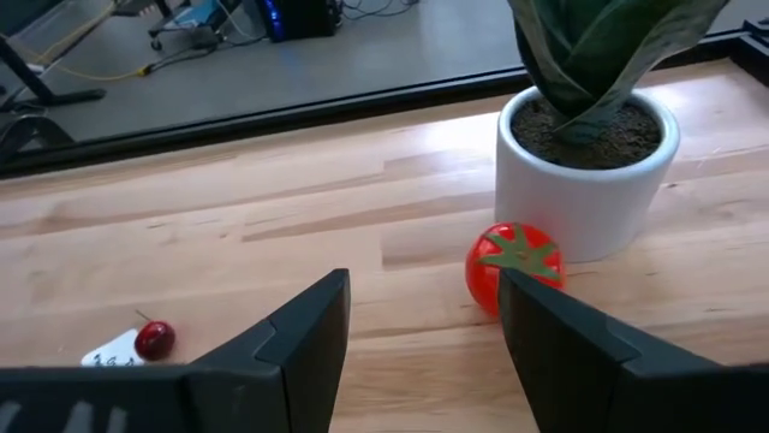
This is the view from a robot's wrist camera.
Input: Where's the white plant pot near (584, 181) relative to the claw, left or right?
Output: right
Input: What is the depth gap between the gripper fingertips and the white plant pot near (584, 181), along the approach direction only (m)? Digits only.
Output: 0.095
